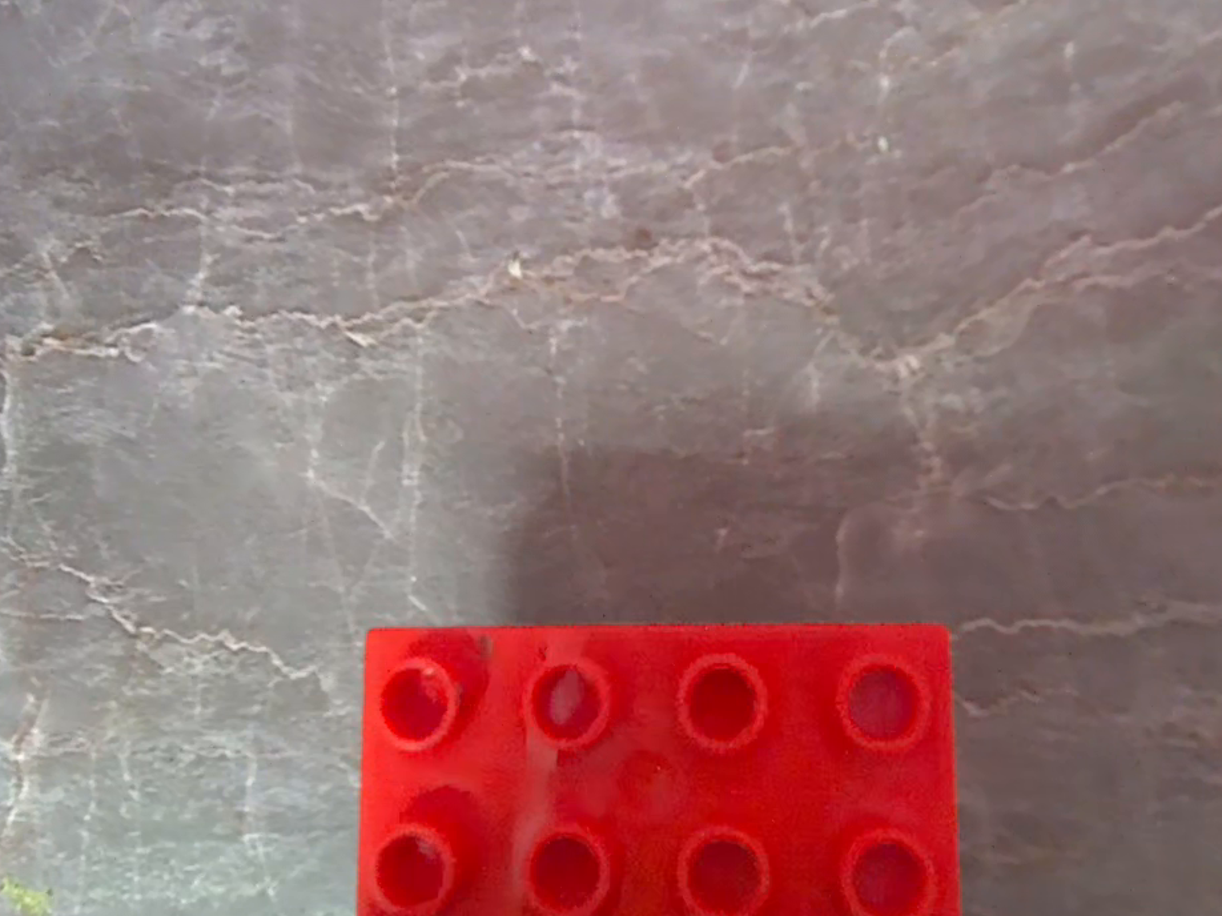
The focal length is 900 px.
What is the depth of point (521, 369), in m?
0.140
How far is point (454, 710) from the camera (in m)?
0.093
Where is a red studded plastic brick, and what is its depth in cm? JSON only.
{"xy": [611, 786], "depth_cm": 9.3}
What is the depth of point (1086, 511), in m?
0.129
